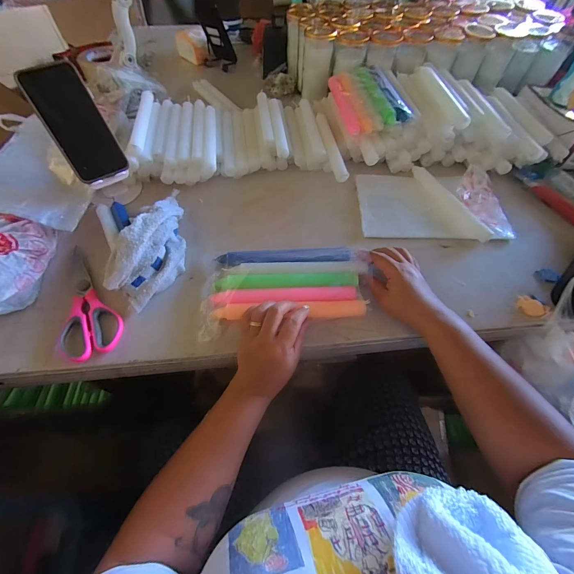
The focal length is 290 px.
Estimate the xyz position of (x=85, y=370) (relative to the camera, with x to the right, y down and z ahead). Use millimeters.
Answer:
(-267, 110, 383)

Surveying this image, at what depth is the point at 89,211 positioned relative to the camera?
0.50 metres

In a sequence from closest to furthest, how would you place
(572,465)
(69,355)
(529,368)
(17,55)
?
(572,465), (69,355), (529,368), (17,55)

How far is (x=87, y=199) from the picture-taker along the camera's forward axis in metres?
0.50

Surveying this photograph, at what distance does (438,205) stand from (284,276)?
1.027 feet

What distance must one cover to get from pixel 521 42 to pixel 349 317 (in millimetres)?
859

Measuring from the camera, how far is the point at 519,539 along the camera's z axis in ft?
0.59

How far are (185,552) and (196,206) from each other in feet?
1.59

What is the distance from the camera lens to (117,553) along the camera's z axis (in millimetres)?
264

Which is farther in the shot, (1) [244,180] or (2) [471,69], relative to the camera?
(2) [471,69]

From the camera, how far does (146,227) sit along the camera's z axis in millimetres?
429

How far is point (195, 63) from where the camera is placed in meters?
0.88

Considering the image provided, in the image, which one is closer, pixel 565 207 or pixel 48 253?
pixel 48 253

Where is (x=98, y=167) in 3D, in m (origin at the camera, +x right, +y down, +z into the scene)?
(-0.307, -0.196, 0.471)

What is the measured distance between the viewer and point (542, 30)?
2.274ft

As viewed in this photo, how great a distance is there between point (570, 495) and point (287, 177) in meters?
0.56

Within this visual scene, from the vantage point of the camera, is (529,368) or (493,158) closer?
(529,368)

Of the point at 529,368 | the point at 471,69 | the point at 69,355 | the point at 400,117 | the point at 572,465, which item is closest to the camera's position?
the point at 572,465

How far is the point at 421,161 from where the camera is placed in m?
0.61

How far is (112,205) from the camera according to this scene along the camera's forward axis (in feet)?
1.70

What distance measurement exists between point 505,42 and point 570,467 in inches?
34.52

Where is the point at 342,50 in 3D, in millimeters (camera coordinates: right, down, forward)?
(132, -561, 684)

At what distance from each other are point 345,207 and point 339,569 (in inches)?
18.46
